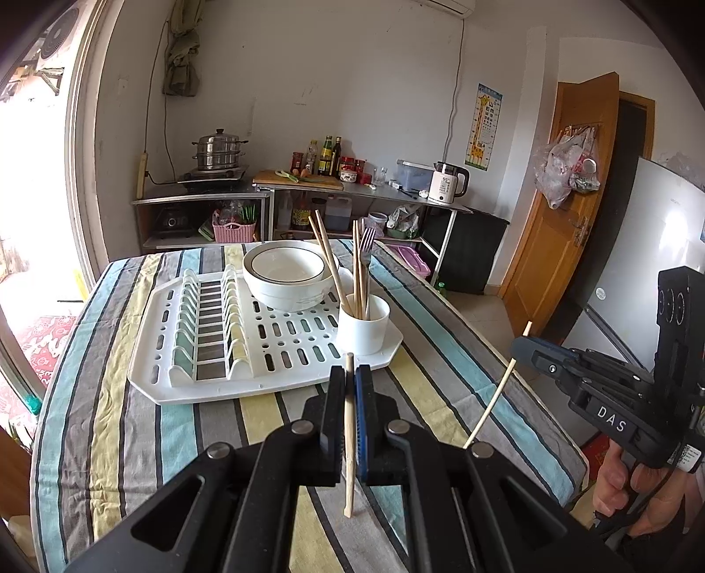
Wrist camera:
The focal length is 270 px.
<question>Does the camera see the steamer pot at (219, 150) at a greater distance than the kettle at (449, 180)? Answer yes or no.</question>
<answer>No.</answer>
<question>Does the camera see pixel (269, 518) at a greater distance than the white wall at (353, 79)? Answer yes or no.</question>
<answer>No.</answer>
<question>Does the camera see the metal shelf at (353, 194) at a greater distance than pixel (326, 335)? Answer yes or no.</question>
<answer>Yes.</answer>
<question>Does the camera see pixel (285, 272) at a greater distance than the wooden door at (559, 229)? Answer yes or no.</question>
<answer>No.</answer>
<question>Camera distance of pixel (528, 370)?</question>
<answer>It's 140.0 cm away.</answer>
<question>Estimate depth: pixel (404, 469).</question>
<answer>Around 6.6 cm.</answer>
